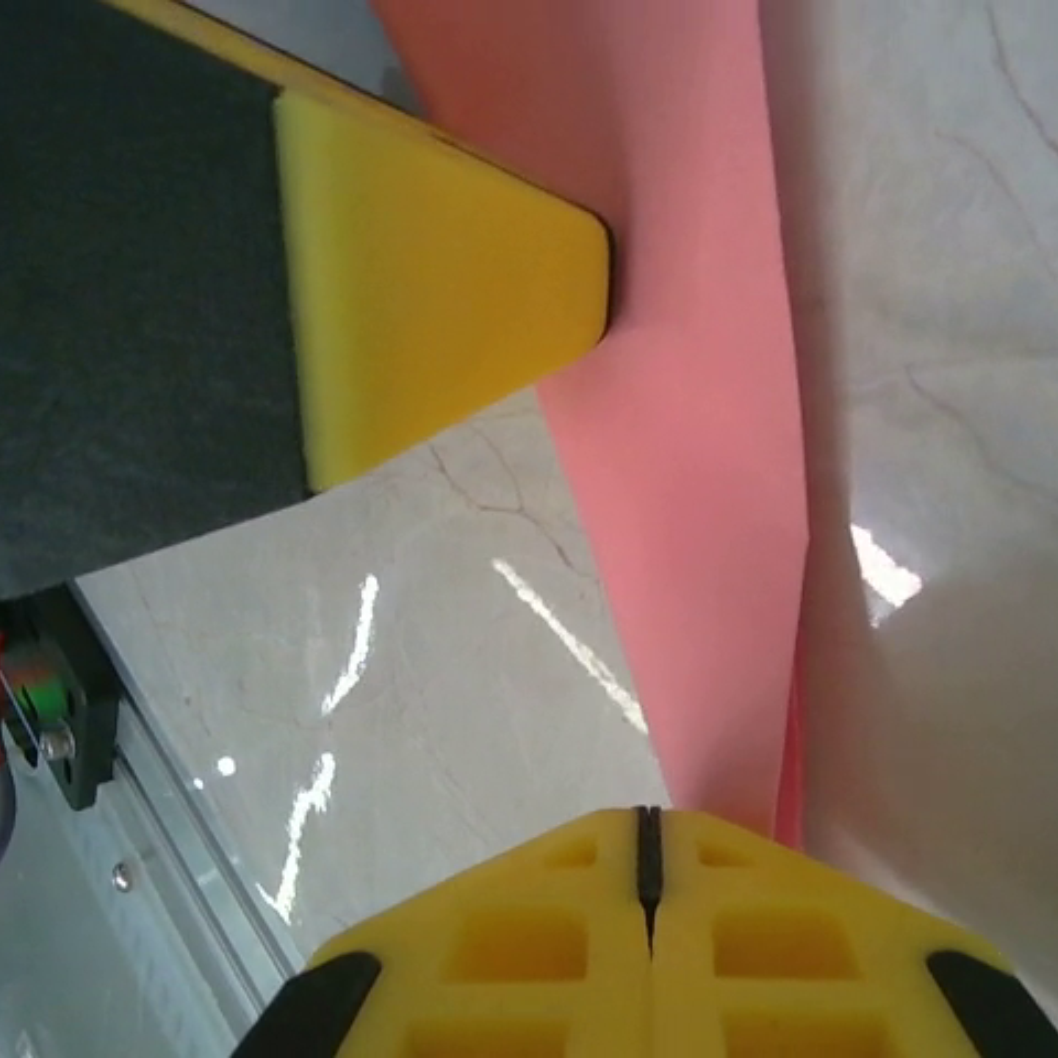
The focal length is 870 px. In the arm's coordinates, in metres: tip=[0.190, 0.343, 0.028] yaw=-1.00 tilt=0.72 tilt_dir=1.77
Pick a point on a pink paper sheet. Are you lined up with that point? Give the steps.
Pink paper sheet: pixel (627, 104)
Where the gripper would land if lowered straight down: (721, 808)
Gap right in the picture ≈ -0.015 m
Gap up in the picture ≈ 0.081 m
Picture right, in the arm's axes = (cos(yaw), sin(yaw)) = (cos(-1.00), sin(-1.00)) = (0.540, -0.841)
Picture up, in the arm's axes = (-sin(yaw), cos(yaw)) = (0.841, 0.540)
Move = gap right × picture right + gap up × picture up = -0.015 × (0.540, -0.841) + 0.081 × (0.841, 0.540) = (0.060, 0.056) m
Target = tip + move = (0.190, 0.343) + (0.060, 0.056) = (0.250, 0.399) m
Length of the move = √(0.060² + 0.056²) = 0.082 m
Lined up (within 0.02 m)? 0.082 ≥ 0.02, so no
